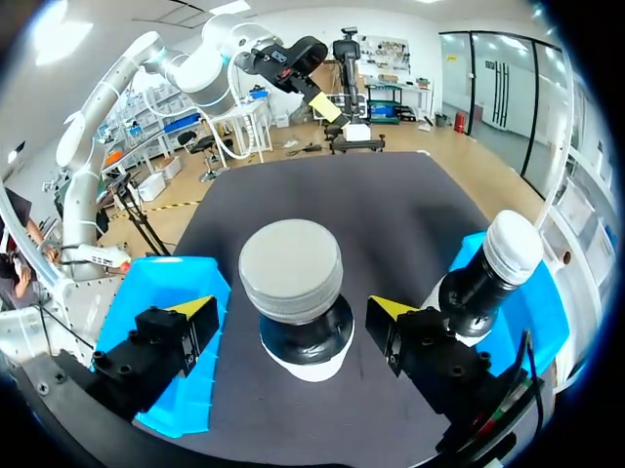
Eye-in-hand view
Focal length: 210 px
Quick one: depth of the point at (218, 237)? It's roughly 38 cm from the lens.
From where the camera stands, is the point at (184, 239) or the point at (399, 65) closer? That would be the point at (184, 239).
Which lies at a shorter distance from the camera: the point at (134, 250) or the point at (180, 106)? Should be the point at (134, 250).
